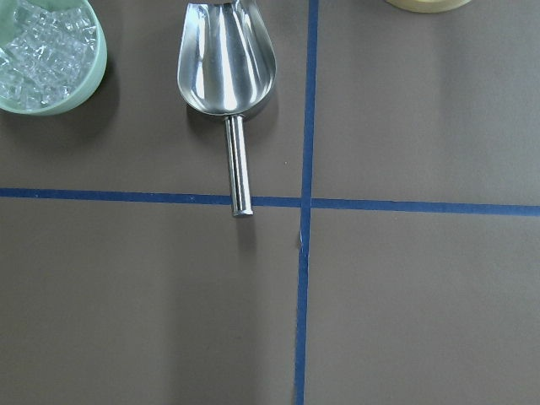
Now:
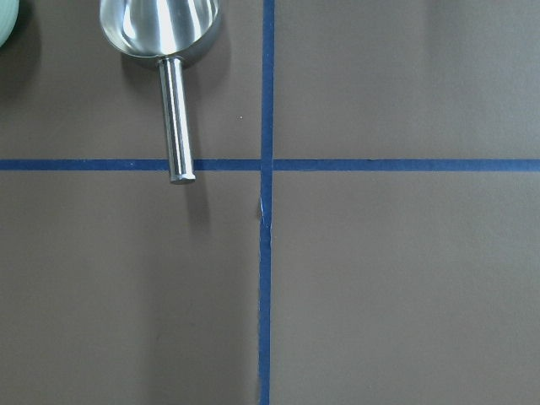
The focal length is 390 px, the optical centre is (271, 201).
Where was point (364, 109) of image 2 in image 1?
[388, 159]
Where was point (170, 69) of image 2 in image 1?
[234, 124]
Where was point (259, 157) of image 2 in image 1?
[300, 196]
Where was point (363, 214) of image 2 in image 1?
[387, 247]
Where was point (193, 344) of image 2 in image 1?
[238, 355]
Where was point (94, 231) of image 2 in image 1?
[157, 254]
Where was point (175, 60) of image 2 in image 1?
[238, 117]
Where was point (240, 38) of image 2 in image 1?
[286, 98]
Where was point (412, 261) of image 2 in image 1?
[428, 288]
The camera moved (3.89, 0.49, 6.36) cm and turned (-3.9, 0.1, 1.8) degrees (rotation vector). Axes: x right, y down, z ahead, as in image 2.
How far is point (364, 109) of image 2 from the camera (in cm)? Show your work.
Same point in image 1: (388, 159)
Lens distortion: small
Without the rotation = (388, 159) rotated by (3.9, -0.1, -1.8) degrees = (387, 128)
Shift in x = 387 - 364 = 23 px
Pixels from centre = 387 - 271 = 116 px
Depth = (focal length * move right - pixels from centre * move ahead) / shift = (390 * 3.89 - 116 * 6.36) / 23 = (1517.1 - 737.76) / 23 = 779.34 / 23 = 33.9 cm
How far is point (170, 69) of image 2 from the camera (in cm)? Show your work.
Same point in image 1: (234, 124)
Lens distortion: small
Without the rotation = (234, 124) rotated by (3.9, -0.1, -1.8) degrees = (230, 97)
Shift in x = 230 - 170 = 60 px
Pixels from centre = 230 - 271 = -41 px
Depth = (focal length * move right - pixels from centre * move ahead) / shift = (390 * 3.89 - (-41) * 6.36) / 60 = (1517.1 - (-260.76)) / 60 = 1777.86 / 60 = 29.6 cm
